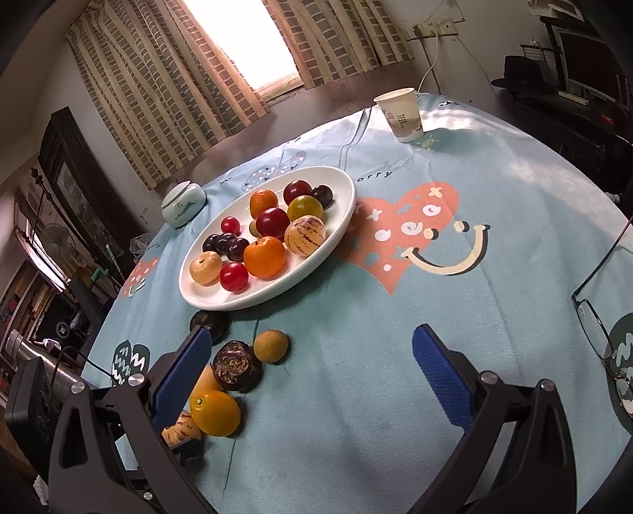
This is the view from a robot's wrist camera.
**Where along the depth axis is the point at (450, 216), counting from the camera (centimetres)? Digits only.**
20.0

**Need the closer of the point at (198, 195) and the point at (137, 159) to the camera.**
point at (198, 195)

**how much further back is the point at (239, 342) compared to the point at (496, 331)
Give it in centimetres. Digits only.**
7.8

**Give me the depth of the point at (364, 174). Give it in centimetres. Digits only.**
33.1

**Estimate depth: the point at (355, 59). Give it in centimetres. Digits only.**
66.7

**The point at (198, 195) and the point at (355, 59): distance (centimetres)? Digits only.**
73.9

